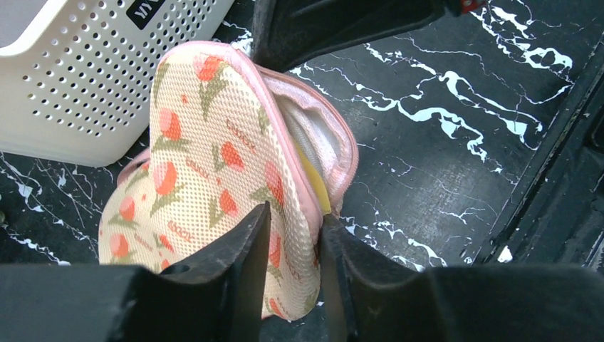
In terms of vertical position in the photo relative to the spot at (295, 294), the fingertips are further up.
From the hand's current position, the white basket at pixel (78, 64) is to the left.
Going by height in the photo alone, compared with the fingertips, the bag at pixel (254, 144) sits higher.
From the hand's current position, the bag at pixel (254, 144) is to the left.
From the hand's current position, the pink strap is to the left.
